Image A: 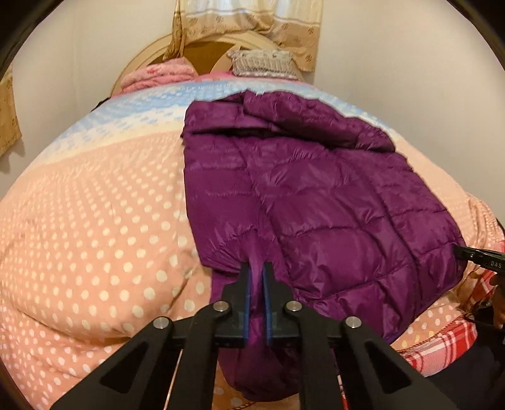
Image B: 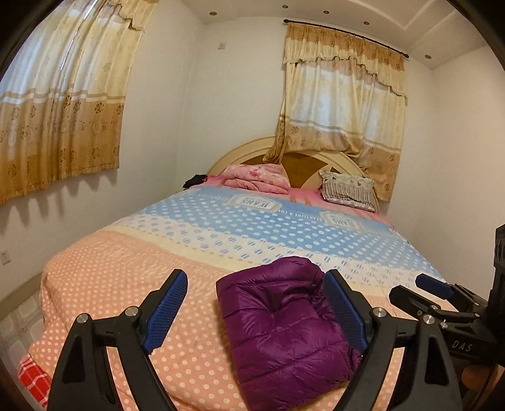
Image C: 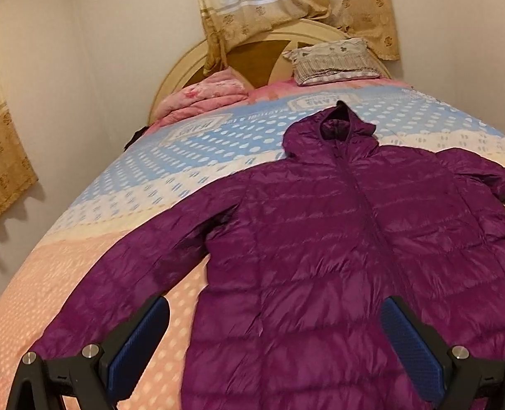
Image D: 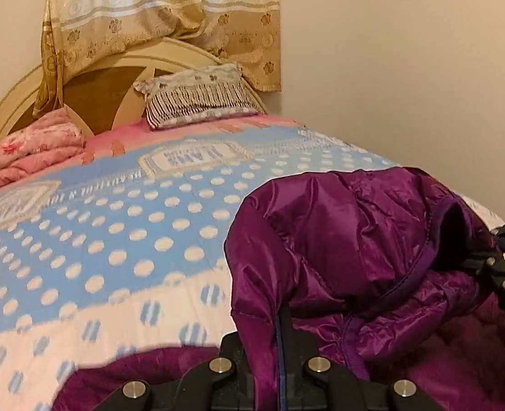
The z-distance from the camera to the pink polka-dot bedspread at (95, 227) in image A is 6.4 inches.
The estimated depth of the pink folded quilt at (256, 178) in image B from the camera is 60.9 inches.
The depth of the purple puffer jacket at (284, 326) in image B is 12.2 inches.
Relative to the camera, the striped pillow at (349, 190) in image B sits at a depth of 65.6 inches.
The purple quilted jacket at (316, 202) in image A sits 7.4 inches from the camera.
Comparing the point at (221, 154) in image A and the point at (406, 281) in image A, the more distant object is the point at (221, 154) in image A.
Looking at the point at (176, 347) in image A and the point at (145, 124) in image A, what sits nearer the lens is the point at (176, 347) in image A.
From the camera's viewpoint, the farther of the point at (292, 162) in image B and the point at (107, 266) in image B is the point at (292, 162) in image B.
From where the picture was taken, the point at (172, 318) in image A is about 4.8 inches away.
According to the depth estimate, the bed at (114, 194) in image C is 28.0 inches from the camera.
